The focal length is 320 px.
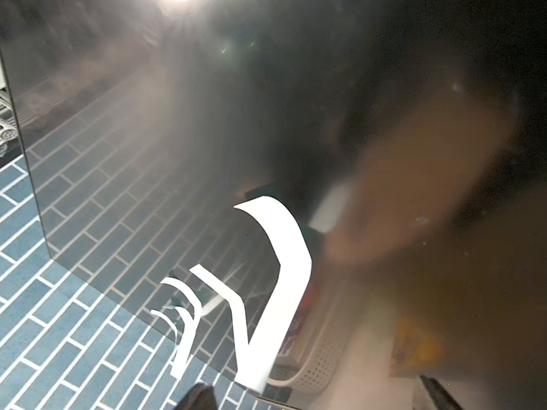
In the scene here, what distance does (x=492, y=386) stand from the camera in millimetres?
138

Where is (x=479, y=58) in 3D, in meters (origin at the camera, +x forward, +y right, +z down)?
(0.054, 0.037, -0.024)

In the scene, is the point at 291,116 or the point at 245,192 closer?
the point at 291,116

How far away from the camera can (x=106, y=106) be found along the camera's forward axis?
0.13 metres

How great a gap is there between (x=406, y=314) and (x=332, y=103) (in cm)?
9.2

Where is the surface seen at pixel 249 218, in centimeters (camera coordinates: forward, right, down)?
(13.6, -0.9, 0.5)

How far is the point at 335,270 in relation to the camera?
0.13m

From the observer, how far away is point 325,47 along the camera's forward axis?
69mm

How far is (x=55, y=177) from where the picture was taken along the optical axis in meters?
0.21

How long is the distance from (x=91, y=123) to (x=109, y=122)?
0.042ft

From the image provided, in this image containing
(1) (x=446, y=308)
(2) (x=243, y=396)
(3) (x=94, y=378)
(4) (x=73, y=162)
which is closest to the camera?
(1) (x=446, y=308)

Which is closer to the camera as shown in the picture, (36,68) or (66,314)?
(36,68)

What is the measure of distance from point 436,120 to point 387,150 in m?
0.01

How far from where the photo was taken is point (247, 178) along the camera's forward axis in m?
0.12

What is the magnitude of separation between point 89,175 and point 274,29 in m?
0.15

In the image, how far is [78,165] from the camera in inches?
7.16

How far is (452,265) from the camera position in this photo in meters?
0.10

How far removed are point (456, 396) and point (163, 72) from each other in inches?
7.77

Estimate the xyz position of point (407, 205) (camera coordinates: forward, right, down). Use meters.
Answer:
(0.088, 0.039, 0.000)

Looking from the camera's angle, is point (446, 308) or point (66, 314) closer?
point (446, 308)

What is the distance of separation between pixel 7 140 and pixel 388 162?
3.125 ft

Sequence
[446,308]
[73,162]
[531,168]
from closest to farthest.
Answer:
1. [531,168]
2. [446,308]
3. [73,162]

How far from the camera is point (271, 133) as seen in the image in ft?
0.32
